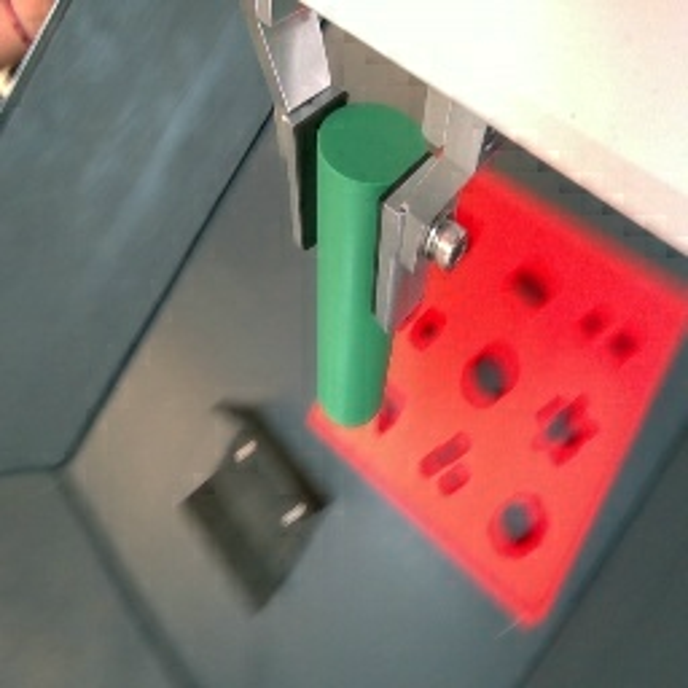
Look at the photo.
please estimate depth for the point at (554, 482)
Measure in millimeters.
336 mm
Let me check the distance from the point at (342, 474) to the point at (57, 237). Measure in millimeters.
380 mm
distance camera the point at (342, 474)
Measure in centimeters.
43.7 cm
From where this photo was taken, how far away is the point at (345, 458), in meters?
0.438 m
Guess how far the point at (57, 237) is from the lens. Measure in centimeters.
47.5 cm
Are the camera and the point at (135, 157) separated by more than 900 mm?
no
